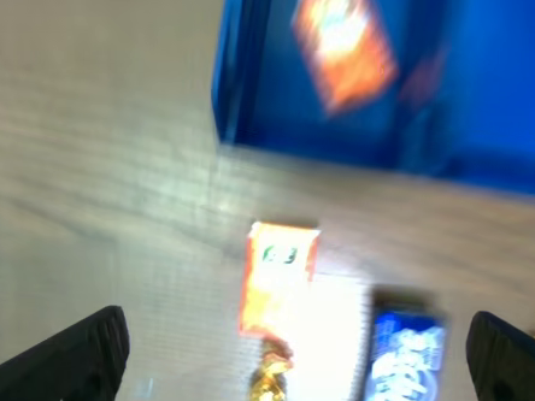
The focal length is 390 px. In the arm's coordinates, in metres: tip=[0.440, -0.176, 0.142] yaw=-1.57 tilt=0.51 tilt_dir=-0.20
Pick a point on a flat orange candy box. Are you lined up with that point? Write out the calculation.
Flat orange candy box: pixel (277, 275)
Where the gripper would land: (278, 255)
Error right in the image ≈ 0.000 m
Error up in the image ≈ -0.012 m
Image right, in the arm's axes = (cos(yaw), sin(yaw)) = (cos(-1.57), sin(-1.57)) = (0.001, -1.000)
Image up, in the arm's axes = (-sin(yaw), cos(yaw)) = (1.000, 0.001)
Move = error right × image right + error up × image up = 0.000 × (0.001, -1.000) + (-0.012) × (1.000, 0.001) = (-0.012, 0.000) m
Goal = tip + move = (0.440, -0.176) + (-0.012, 0.000) = (0.428, -0.176) m
Distance to move = √((-0.012)² + 0.000²) = 0.012 m
Lined up (within 0.02 m)? 0.012 < 0.02, so yes
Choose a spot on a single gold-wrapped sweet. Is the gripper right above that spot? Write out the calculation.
Single gold-wrapped sweet: pixel (269, 377)
Where the gripper would land: (278, 255)
Error right in the image ≈ -0.004 m
Error up in the image ≈ -0.078 m
Image right, in the arm's axes = (cos(yaw), sin(yaw)) = (cos(-1.57), sin(-1.57)) = (0.001, -1.000)
Image up, in the arm's axes = (-sin(yaw), cos(yaw)) = (1.000, 0.001)
Move = error right × image right + error up × image up = -0.004 × (0.001, -1.000) + (-0.078) × (1.000, 0.001) = (-0.078, 0.004) m
Goal = tip + move = (0.440, -0.176) + (-0.078, 0.004) = (0.362, -0.172) m
Distance to move = √((-0.078)² + 0.004²) = 0.078 m
Lined up (within 0.02 m)? 0.078 ≥ 0.02, so no
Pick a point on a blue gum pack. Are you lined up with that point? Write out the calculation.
Blue gum pack: pixel (404, 353)
Where the gripper would land: (278, 255)
Error right in the image ≈ 0.074 m
Error up in the image ≈ -0.054 m
Image right, in the arm's axes = (cos(yaw), sin(yaw)) = (cos(-1.57), sin(-1.57)) = (0.001, -1.000)
Image up, in the arm's axes = (-sin(yaw), cos(yaw)) = (1.000, 0.001)
Move = error right × image right + error up × image up = 0.074 × (0.001, -1.000) + (-0.054) × (1.000, 0.001) = (-0.054, -0.074) m
Goal = tip + move = (0.440, -0.176) + (-0.054, -0.074) = (0.386, -0.250) m
Distance to move = √((-0.054)² + (-0.074)²) = 0.092 m
Lined up (within 0.02 m)? 0.092 ≥ 0.02, so no
